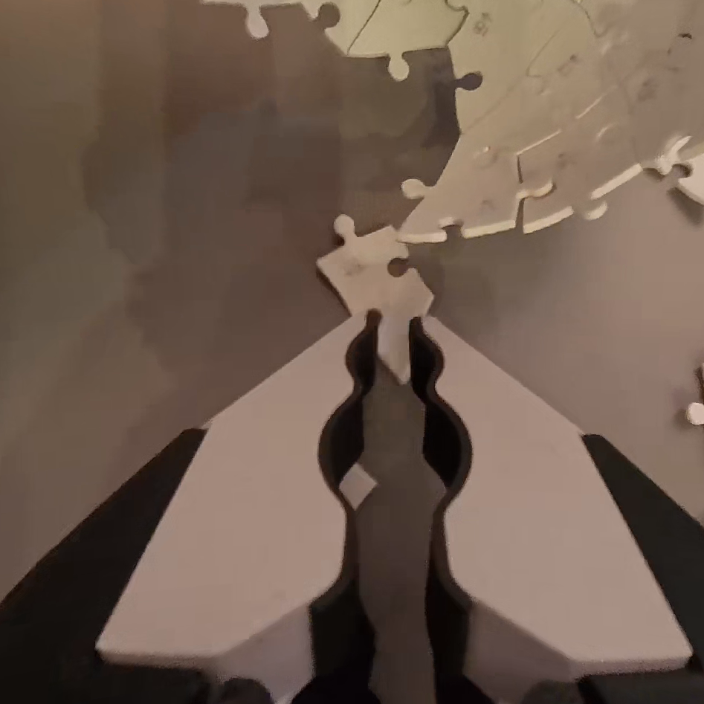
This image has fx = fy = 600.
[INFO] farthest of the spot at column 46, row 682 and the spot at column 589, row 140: The spot at column 589, row 140.
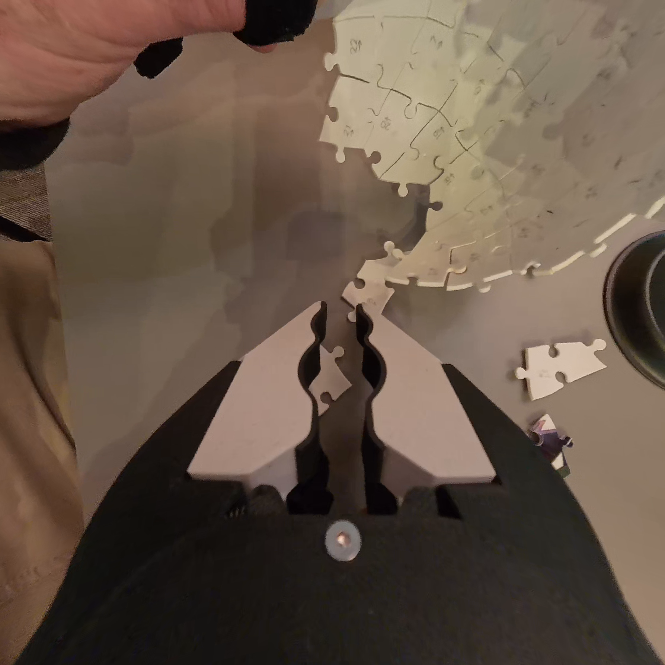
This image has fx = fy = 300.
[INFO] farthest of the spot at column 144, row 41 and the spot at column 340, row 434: The spot at column 340, row 434.
